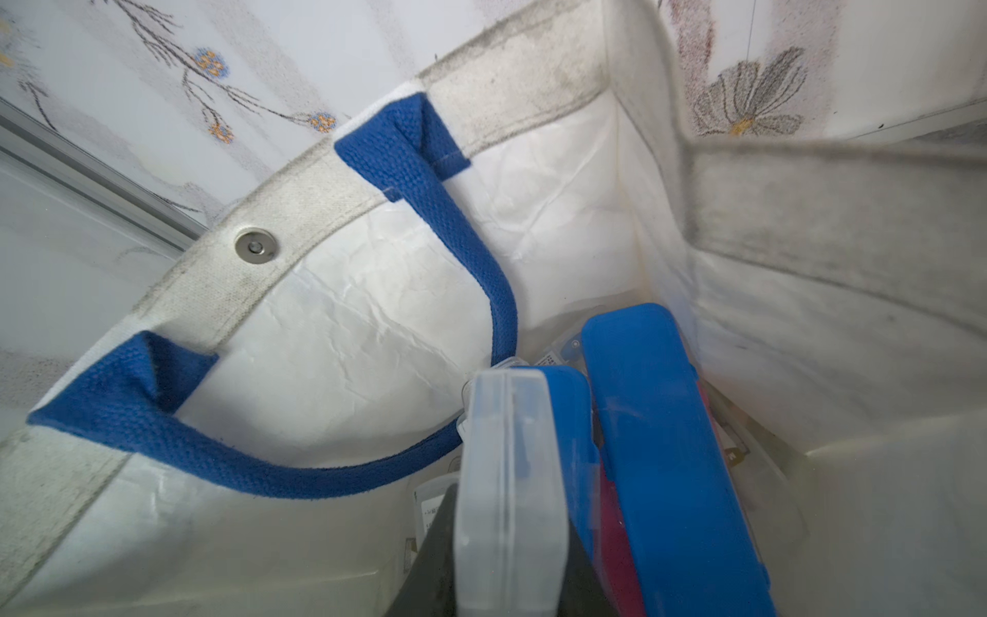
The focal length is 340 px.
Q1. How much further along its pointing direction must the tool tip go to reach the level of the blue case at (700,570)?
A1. 1.7 cm

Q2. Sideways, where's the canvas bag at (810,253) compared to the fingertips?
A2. 5.7 cm right

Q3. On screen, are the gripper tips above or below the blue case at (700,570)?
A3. above

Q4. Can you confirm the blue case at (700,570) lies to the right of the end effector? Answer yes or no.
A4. yes

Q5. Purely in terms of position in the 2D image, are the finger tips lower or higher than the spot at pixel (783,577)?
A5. higher

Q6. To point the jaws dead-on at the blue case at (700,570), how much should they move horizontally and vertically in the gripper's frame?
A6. 8.1 cm right, 6.5 cm down

